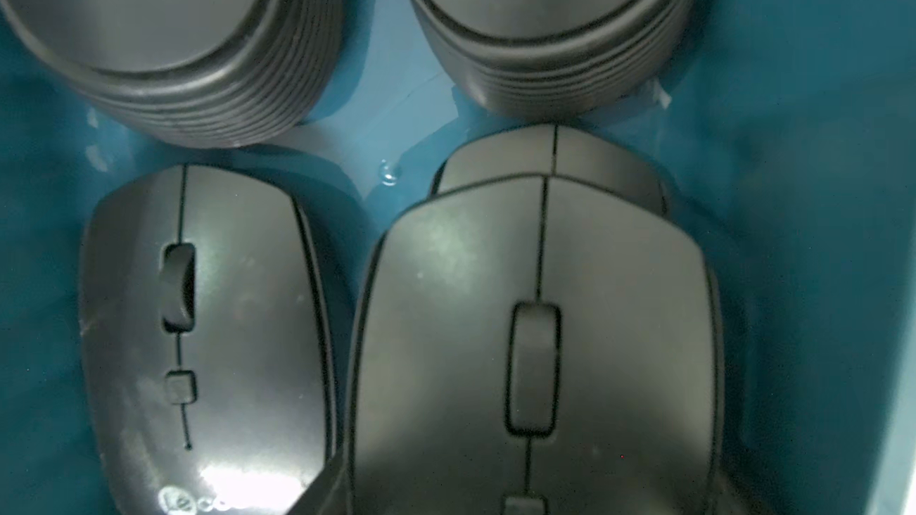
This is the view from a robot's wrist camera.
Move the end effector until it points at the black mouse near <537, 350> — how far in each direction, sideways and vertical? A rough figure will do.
Jog 2 mm right and 38 mm up.

